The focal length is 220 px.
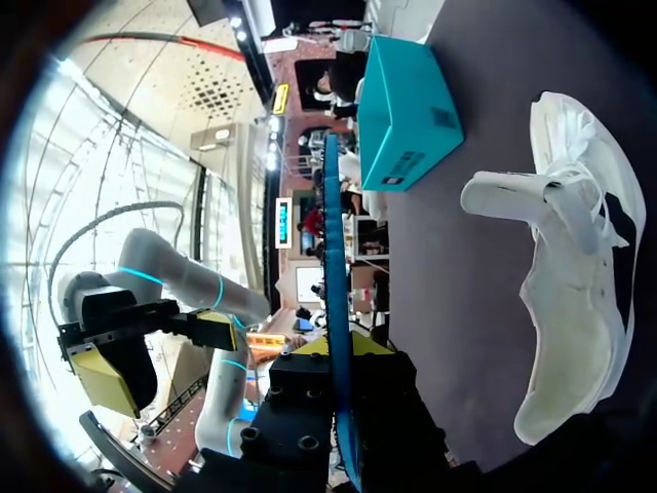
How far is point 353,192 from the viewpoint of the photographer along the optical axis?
2.89m

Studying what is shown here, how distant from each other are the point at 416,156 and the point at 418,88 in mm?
145

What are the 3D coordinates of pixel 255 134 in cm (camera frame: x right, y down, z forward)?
(-265.2, -356.3, 540.5)

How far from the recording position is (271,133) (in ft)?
18.26

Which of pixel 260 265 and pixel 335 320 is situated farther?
pixel 260 265

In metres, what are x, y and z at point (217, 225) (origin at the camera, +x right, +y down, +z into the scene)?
(-3.731, -0.806, 5.584)

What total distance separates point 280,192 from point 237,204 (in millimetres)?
1396

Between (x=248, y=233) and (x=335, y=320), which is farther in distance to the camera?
(x=248, y=233)

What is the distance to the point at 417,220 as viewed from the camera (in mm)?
573

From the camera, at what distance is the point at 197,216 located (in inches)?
201.71

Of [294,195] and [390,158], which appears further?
[294,195]

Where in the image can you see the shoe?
(576, 308)

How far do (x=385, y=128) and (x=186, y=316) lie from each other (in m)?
0.76

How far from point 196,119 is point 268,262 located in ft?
16.96

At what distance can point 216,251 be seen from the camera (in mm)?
5689

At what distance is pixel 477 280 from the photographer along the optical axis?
1.017ft

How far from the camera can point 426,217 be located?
0.52m

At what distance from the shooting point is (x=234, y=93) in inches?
167.36

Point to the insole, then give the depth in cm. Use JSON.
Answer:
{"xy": [335, 267], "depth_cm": 8.3}
